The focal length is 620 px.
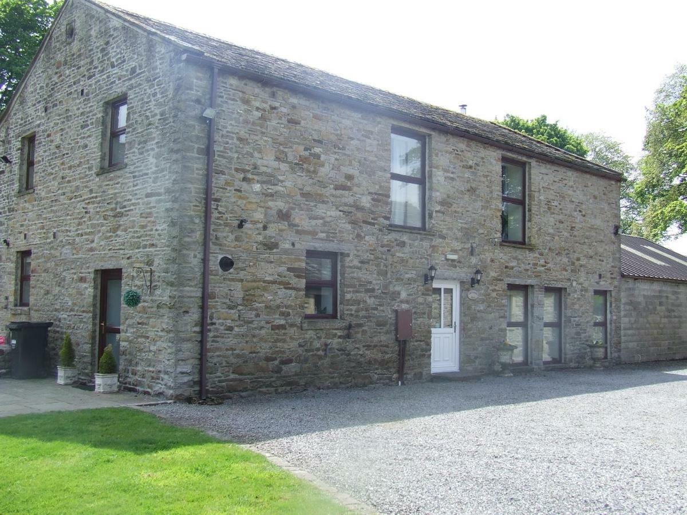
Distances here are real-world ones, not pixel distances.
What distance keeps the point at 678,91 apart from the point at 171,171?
30988 mm

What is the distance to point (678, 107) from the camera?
2817 centimetres

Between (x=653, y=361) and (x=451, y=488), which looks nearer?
(x=451, y=488)

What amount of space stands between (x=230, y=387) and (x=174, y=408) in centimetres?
123

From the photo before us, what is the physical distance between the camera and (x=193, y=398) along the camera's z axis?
9688 mm

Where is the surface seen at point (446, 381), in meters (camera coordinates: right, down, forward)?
(2.23, 2.69, 13.51)

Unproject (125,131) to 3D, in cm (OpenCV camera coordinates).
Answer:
(-397, -229, 1132)

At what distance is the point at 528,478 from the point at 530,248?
10.5 m

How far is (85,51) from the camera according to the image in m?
12.6

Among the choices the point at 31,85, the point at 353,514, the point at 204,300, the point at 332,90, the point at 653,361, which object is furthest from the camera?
the point at 653,361

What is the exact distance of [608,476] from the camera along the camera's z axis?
6215 mm

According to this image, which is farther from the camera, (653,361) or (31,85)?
(653,361)

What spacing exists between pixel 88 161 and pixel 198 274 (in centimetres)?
404

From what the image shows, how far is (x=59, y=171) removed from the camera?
12.9 meters

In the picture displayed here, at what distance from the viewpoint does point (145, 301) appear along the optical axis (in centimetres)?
1038

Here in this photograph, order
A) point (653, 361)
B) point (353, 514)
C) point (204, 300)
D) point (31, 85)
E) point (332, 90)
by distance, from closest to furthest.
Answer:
point (353, 514)
point (204, 300)
point (332, 90)
point (31, 85)
point (653, 361)

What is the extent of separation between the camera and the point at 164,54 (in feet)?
34.4

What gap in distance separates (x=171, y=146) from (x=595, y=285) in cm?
1280

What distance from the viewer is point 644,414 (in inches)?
388

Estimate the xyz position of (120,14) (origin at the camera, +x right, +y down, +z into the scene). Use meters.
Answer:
(-4.15, -4.53, 11.56)

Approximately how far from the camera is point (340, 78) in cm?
1484

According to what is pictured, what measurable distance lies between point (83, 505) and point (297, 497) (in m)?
1.70

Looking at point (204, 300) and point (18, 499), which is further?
point (204, 300)
